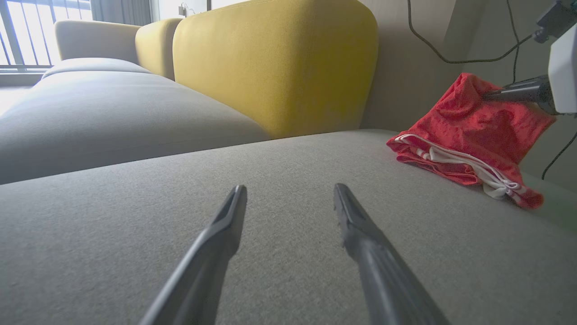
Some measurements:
Estimate the real-world distance between the spot at 326,210 and the red garment located at 469,131. Answer: Around 0.232 m.
Estimate the distance from the camera to the spot at 428,19. Answer: 0.537 m from the camera.
Is the red garment located at 469,131 nearer to the camera than the spot at 41,223, or the other way round? Answer: Going with the spot at 41,223.
